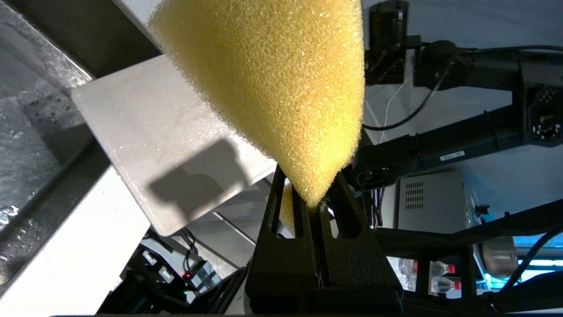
pixel (137, 219) distance from viewpoint (centimeters) = 42.8
pixel (381, 116) camera depth (centimeters) = 118.8
pixel (127, 284) distance from lens (centimeters) = 97.8
viewer distance to pixel (84, 135) (centimeters) = 57.7
